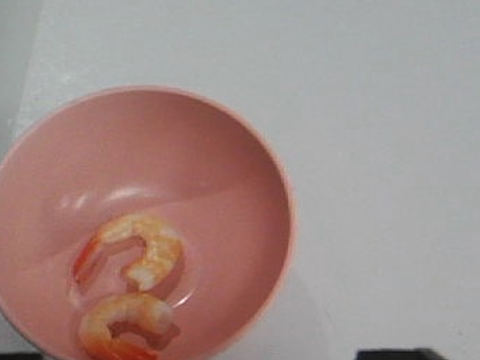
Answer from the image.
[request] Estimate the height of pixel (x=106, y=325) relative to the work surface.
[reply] around 21 millimetres
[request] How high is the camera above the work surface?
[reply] around 329 millimetres
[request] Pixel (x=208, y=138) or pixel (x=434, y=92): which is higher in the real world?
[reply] pixel (x=208, y=138)
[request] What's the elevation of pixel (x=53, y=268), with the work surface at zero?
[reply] around 16 millimetres
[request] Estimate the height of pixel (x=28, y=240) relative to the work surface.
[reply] around 34 millimetres
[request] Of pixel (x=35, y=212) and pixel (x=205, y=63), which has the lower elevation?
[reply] pixel (x=205, y=63)
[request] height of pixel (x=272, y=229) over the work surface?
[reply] around 47 millimetres
